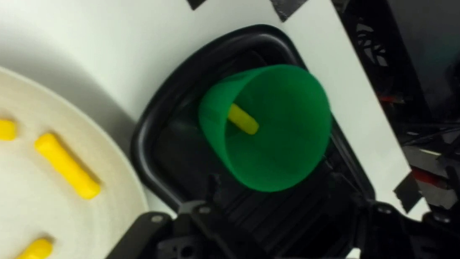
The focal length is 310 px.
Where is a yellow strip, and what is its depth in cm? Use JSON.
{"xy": [48, 146], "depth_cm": 19.8}
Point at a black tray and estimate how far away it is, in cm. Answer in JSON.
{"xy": [297, 219], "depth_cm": 31.0}
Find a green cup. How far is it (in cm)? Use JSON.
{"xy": [271, 158], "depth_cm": 22.7}
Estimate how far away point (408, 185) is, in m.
0.374
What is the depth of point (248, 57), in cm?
24.7
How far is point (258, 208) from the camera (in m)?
0.289
